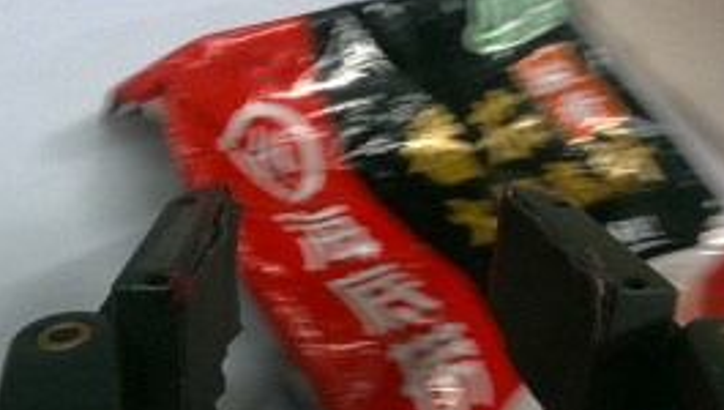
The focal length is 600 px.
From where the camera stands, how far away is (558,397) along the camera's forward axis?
8.2 cm

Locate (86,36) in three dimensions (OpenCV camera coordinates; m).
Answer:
(-0.079, -0.048, 0.164)

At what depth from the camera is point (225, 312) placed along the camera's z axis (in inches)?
3.46

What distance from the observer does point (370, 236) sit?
133 mm

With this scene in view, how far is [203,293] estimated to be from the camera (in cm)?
7.7

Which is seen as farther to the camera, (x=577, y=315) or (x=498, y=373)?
(x=498, y=373)

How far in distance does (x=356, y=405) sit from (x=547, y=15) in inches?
5.40

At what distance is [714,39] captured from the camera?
8.37 inches

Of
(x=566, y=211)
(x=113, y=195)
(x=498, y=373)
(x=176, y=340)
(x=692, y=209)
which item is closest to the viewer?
(x=176, y=340)

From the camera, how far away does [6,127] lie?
0.466 feet

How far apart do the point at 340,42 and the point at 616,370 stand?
0.352 ft

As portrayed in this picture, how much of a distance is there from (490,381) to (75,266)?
0.306 feet

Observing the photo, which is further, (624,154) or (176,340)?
(624,154)

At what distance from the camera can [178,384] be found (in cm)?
7.0

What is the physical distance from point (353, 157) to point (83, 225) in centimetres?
6.6

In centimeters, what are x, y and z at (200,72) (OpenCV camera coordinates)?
(-3.7, -3.1, 13.5)

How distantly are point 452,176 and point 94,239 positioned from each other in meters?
0.088

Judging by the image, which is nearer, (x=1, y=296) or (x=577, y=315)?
(x=577, y=315)

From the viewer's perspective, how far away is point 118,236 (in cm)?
13.7

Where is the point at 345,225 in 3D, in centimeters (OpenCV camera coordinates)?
(-0.4, 0.5, 13.3)

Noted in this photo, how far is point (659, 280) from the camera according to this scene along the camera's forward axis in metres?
0.076

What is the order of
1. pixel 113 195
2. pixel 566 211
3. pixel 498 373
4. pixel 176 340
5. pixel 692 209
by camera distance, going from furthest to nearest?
1. pixel 692 209
2. pixel 113 195
3. pixel 498 373
4. pixel 566 211
5. pixel 176 340

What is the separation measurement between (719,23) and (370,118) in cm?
13.7
